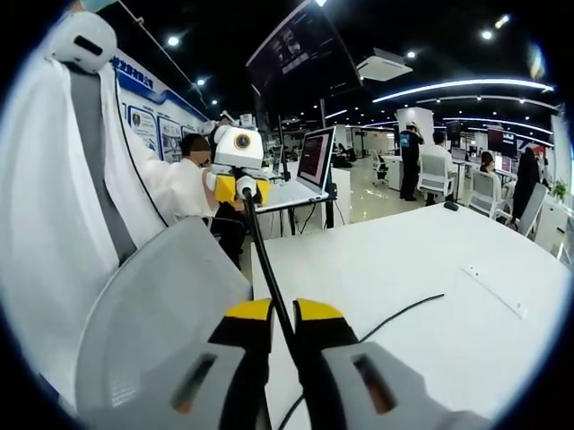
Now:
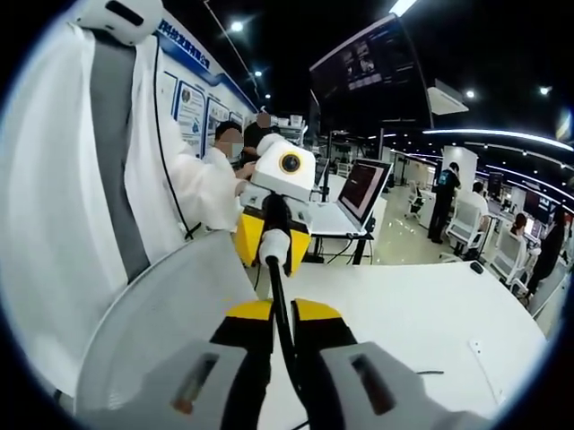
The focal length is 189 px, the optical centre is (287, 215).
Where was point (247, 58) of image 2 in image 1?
[189, 70]
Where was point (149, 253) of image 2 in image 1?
[135, 241]
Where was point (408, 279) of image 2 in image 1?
[383, 229]
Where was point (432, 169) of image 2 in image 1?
[391, 135]
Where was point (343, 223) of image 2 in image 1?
[305, 192]
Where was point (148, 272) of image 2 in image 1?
[135, 255]
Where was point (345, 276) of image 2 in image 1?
[322, 241]
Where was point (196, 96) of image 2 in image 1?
[146, 117]
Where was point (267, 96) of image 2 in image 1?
[214, 102]
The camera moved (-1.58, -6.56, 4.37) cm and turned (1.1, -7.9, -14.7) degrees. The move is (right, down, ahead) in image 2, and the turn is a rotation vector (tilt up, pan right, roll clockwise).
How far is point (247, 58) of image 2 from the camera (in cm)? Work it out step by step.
Match in image 1: (189, 70)
Lens distortion: too large to triangulate
Depth by eye: about 231.1 cm
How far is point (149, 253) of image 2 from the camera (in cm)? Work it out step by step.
Match in image 1: (135, 241)
Lens distortion: too large to triangulate
Depth by eye: about 20.8 cm
